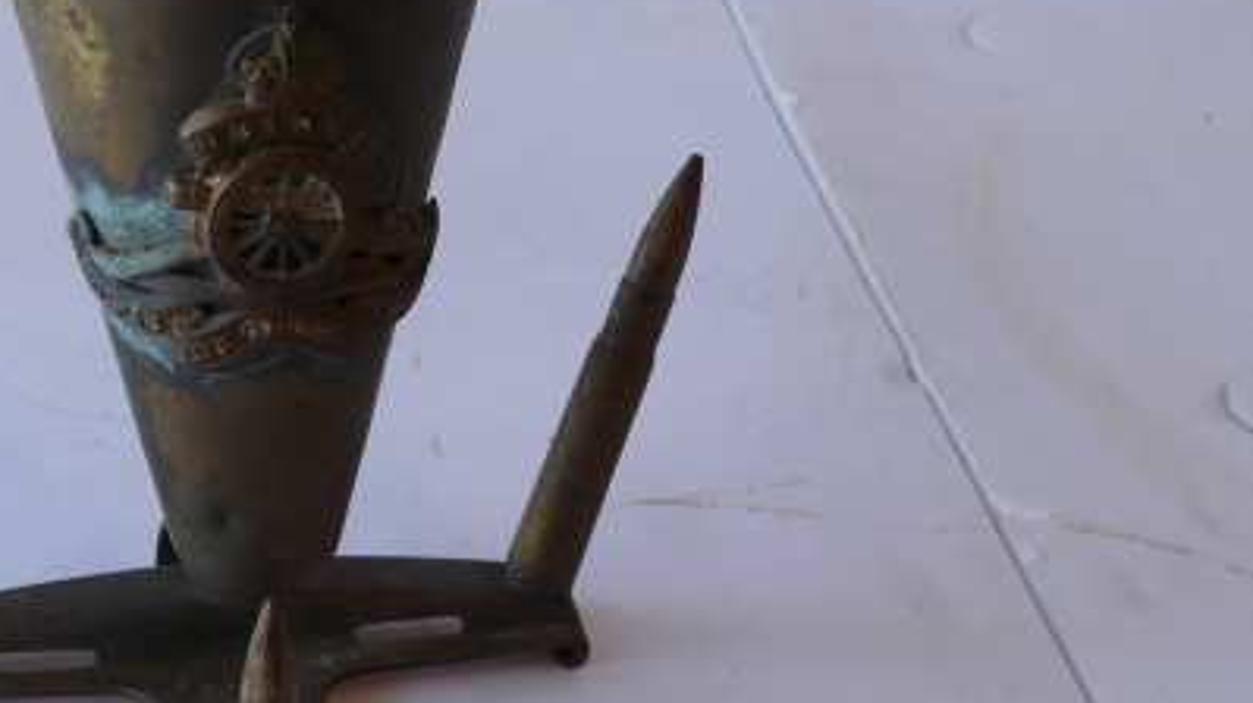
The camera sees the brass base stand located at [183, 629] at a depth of 48 cm.
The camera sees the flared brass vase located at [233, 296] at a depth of 43 cm.
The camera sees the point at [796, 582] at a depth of 53 cm.
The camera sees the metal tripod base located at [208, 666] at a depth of 48 cm.
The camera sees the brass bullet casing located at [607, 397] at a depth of 47 cm.
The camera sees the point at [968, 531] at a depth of 54 cm.
